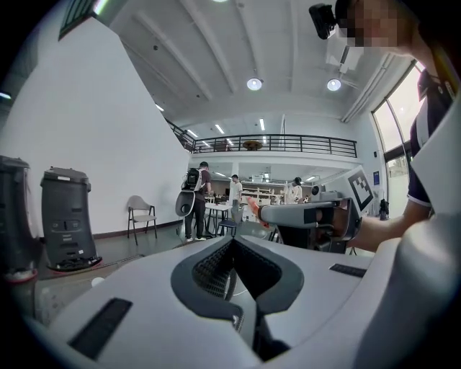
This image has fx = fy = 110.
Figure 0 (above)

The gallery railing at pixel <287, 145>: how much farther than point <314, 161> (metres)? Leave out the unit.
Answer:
0.97
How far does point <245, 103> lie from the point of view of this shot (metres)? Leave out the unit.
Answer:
4.75
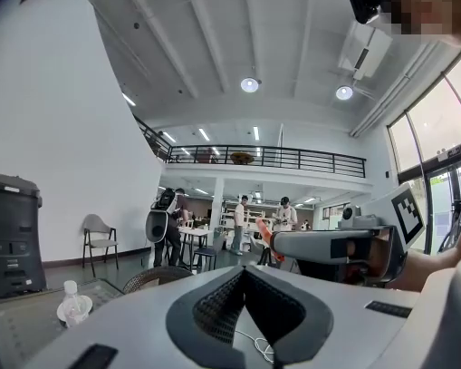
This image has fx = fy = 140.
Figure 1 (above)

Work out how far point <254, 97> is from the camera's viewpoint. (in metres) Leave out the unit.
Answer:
5.26
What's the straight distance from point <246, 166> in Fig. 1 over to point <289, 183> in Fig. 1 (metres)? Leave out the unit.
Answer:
1.49
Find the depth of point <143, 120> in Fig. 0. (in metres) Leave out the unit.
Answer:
1.62
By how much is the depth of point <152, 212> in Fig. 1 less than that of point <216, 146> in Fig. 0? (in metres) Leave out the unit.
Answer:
3.42
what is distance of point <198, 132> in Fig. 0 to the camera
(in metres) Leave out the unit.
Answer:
7.01
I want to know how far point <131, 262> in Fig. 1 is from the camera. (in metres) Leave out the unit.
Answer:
1.88
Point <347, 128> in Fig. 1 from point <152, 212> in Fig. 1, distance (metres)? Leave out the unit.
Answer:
6.61
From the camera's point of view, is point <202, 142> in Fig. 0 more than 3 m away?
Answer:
yes
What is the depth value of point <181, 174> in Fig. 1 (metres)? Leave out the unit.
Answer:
5.03
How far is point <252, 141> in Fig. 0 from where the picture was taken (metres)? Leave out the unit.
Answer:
4.70
